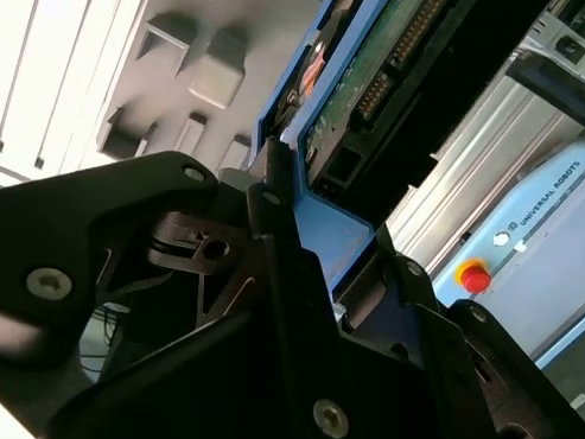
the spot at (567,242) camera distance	512mm
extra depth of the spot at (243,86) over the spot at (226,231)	322mm
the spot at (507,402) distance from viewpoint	107mm
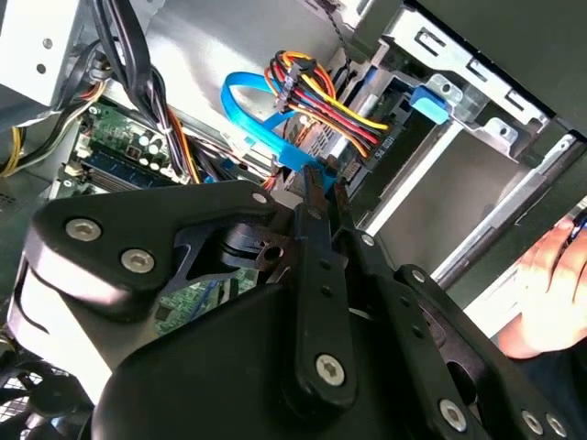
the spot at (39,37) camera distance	130mm
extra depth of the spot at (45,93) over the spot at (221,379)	76mm
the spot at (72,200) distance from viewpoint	77mm
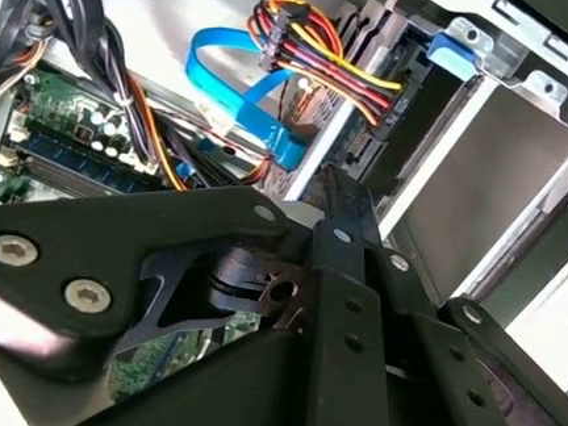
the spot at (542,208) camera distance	194mm
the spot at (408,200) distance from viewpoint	206mm
